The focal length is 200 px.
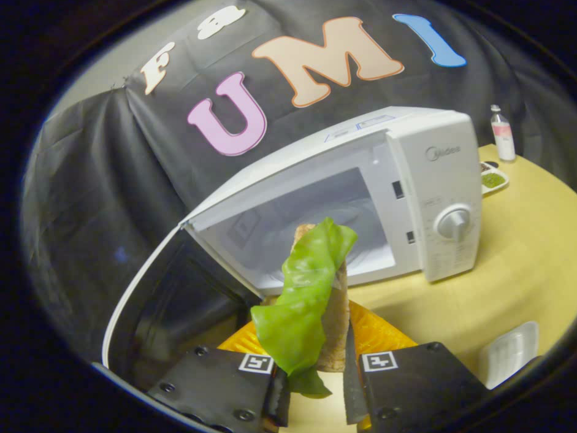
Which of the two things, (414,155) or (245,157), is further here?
(245,157)

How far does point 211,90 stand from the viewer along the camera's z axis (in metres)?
0.499

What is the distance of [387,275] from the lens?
280mm

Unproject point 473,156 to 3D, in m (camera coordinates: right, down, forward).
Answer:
(0.175, -0.070, 0.114)

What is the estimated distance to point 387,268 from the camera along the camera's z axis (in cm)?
27.2

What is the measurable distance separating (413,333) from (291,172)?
0.990 feet

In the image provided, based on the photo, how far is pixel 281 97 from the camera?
48.7cm

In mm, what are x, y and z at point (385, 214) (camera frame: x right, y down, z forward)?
(120, -3, 222)

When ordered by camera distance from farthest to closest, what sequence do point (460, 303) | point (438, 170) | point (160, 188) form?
point (160, 188) → point (460, 303) → point (438, 170)

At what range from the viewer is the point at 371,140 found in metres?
0.170

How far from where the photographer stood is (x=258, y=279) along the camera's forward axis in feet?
1.289

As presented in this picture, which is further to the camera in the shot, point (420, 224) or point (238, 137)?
point (238, 137)

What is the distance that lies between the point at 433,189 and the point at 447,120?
0.271ft

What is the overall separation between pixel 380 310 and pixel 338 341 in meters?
0.229

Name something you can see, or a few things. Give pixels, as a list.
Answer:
- floppy green lettuce leaf (308,302)
- pink label (500,133)
- white box-shaped microwave oven (351,198)
- white ribbed tray (510,352)
- pale wooden table (535,253)

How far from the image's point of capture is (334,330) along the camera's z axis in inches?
3.59

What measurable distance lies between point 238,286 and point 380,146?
1.186 ft

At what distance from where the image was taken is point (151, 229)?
0.691 m
